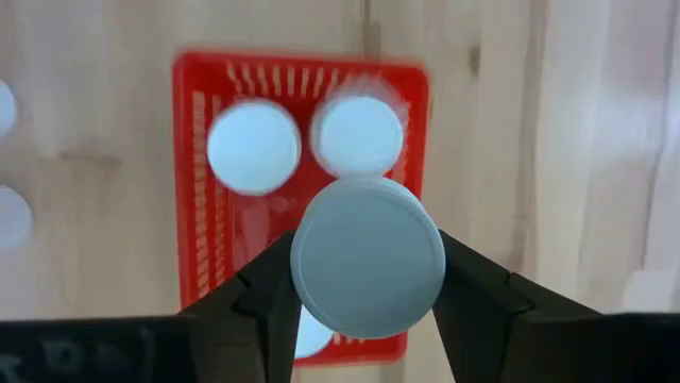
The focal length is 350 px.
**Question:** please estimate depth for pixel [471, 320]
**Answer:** about 8 cm

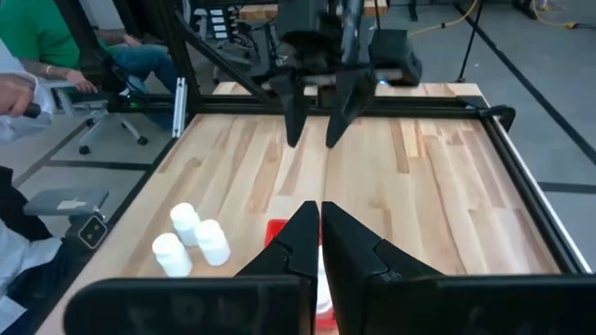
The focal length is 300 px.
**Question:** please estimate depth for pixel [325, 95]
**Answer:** about 35 cm

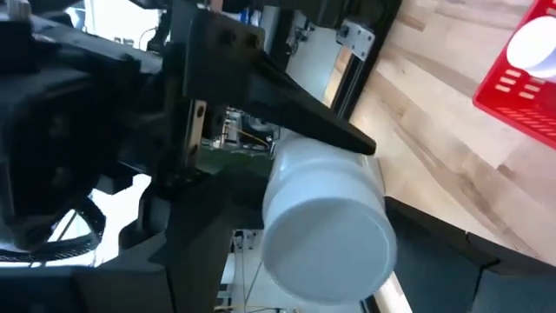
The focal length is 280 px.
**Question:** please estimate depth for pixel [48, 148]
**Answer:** about 9 cm

